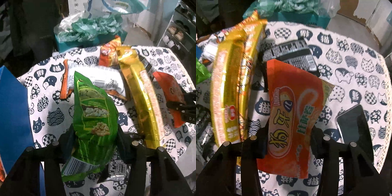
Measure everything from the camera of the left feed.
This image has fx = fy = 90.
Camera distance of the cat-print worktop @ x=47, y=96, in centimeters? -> 18.5 centimeters
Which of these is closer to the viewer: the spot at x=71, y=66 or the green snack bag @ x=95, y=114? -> the green snack bag @ x=95, y=114
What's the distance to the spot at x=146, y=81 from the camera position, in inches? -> 5.7 inches
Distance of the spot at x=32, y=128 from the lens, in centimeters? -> 16.8 centimeters
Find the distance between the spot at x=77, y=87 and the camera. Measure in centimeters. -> 10.3 centimeters
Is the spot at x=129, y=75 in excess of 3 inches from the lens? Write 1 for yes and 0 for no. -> 1
